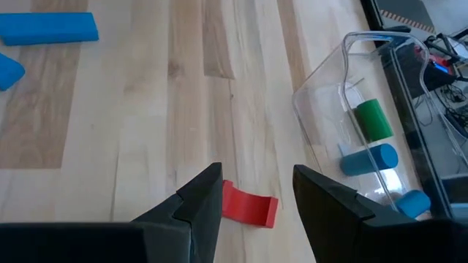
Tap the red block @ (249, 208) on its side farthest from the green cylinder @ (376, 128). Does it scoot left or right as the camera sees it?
Right.
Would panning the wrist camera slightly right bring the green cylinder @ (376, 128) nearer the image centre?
Yes.
